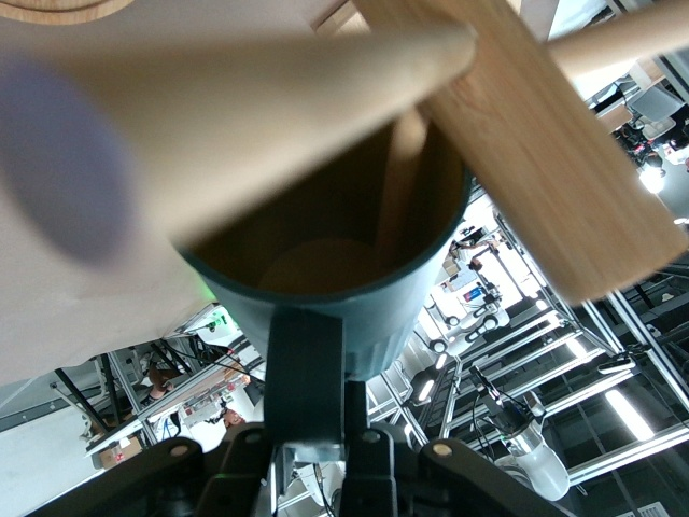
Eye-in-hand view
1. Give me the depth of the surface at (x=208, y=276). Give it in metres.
Estimated at 0.099 metres.
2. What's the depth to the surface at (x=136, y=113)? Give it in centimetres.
9.9 centimetres.
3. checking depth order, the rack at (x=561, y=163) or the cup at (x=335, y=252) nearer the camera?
That would be the rack.
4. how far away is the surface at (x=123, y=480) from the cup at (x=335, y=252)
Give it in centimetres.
Somewhere around 12.2 centimetres.
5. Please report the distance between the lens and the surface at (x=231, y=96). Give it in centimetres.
Somewhere near 10.1 centimetres.
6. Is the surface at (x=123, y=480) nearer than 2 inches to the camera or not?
No
